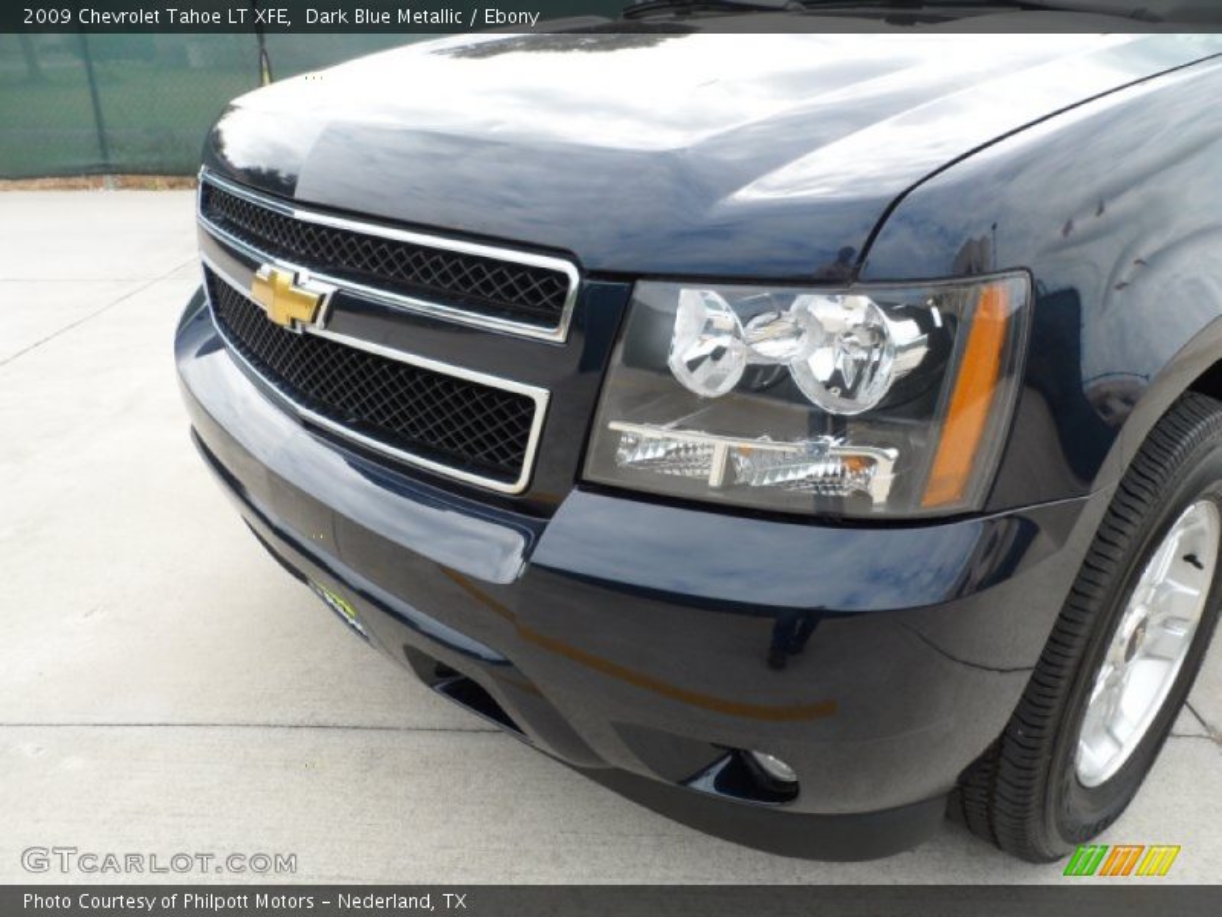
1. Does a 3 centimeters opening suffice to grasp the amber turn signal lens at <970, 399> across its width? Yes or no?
No
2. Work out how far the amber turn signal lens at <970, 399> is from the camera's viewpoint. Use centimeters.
The depth is 205.8 centimeters.
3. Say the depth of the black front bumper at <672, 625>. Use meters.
2.095 meters, roughly.
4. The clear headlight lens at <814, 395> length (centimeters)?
Around 58.9 centimeters long.
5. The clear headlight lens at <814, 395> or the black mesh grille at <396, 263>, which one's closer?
The clear headlight lens, I think.
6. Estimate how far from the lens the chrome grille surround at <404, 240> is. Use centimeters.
About 238.7 centimeters.
